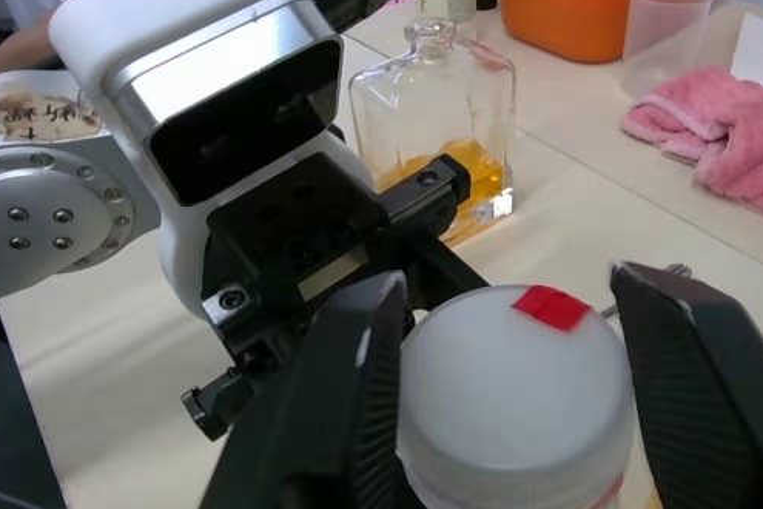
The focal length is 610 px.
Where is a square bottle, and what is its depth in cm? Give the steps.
Pixel: (433, 125)
Endpoints: (356, 131), (514, 131)
Span in pixels = 514 − 356 = 158 px
Physical span ≈ 9.7 cm
Depth = focal length × physical span / span in pixels = 610 × 9.7 / 158 = 37.4 cm
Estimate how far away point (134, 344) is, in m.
0.35
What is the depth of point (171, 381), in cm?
32.9
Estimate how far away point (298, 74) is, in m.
0.11
